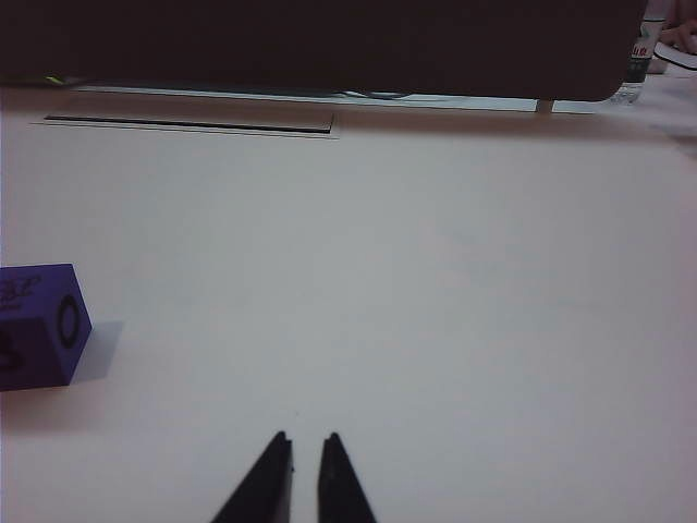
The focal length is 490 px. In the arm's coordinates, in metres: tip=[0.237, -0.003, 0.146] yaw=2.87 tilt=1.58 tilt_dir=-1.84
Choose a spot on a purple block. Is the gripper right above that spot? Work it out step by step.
Purple block: pixel (38, 325)
Going straight down, the gripper lands: below the image
Error right in the image ≈ -0.151 m
Error up in the image ≈ 0.132 m
Image right, in the arm's axes = (cos(yaw), sin(yaw)) = (cos(2.87), sin(2.87)) = (-0.963, 0.268)
Image up, in the arm's axes = (-sin(yaw), cos(yaw)) = (-0.268, -0.963)
Move = error right * image right + error up * image up = -0.151 * (-0.963, 0.268) + 0.132 * (-0.268, -0.963) = (0.110, -0.168) m
Target = tip + move = (0.237, -0.003) + (0.110, -0.168) = (0.347, -0.171) m
Distance to move = sqrt(0.110^2 + (-0.168)^2) = 0.201 m
Lined up (within 0.02 m)? 0.201 >= 0.02, so no
